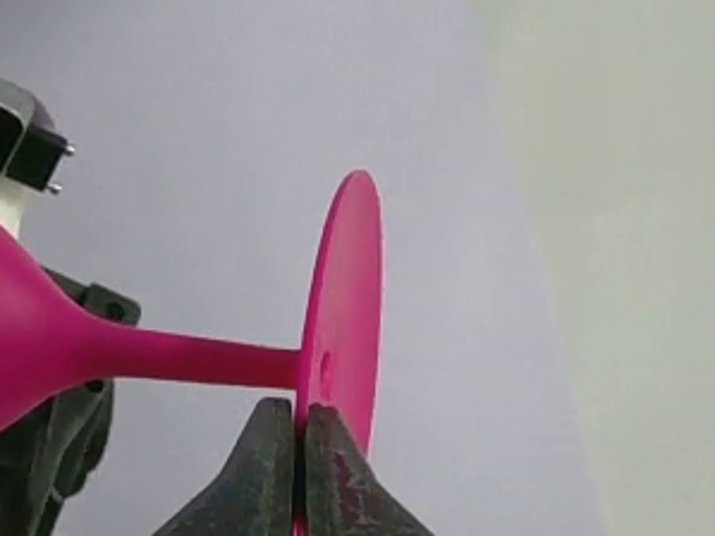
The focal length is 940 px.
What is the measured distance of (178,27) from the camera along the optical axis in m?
0.868

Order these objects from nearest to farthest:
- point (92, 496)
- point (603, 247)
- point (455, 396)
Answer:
point (92, 496) < point (455, 396) < point (603, 247)

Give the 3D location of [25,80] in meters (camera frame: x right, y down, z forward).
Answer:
(-0.300, -0.169, 0.835)

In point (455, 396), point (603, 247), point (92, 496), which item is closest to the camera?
point (92, 496)

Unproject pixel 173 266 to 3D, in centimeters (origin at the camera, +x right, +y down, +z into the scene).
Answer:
(-17.1, -0.1, 86.2)

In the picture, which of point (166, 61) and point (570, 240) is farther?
point (570, 240)

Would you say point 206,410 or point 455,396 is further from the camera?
point 455,396

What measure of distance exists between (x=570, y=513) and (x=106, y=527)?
478 millimetres

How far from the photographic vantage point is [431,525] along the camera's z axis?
93.7 centimetres

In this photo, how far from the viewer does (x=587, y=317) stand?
1.003 metres

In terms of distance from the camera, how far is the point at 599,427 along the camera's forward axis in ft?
3.309

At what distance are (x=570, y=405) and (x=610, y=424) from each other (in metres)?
0.060

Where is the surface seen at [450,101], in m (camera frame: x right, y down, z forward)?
(0.092, -0.164, 0.941)

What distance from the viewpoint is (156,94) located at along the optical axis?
2.824ft

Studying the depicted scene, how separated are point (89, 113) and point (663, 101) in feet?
1.972

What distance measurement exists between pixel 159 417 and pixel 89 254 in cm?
16.3

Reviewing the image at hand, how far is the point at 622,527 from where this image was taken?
1018mm

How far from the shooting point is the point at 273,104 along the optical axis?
0.890 metres

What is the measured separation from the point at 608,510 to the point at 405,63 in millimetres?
519

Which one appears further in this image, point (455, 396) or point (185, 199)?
point (455, 396)

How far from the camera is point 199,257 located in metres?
0.868

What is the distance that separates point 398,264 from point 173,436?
0.272 m

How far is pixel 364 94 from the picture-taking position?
91.5 cm
